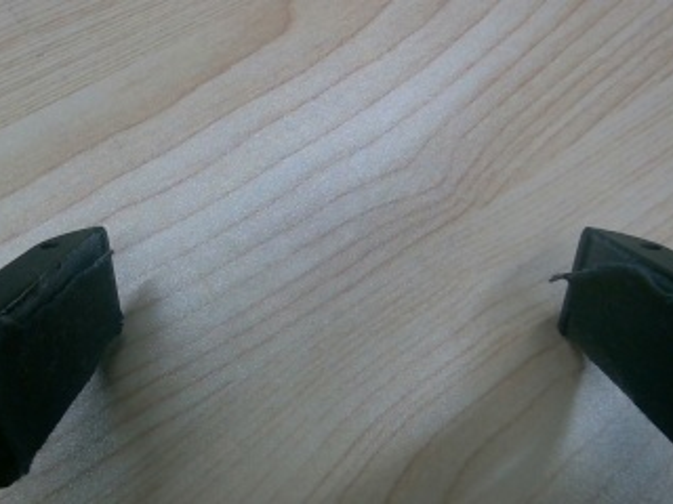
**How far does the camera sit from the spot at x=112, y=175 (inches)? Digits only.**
4.2

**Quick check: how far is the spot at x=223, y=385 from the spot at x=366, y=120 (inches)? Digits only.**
2.9

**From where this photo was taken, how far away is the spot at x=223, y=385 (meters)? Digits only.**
0.090

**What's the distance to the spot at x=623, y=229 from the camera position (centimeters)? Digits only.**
11.1

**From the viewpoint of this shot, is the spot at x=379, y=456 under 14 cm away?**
Yes.

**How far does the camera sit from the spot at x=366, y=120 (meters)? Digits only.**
0.118

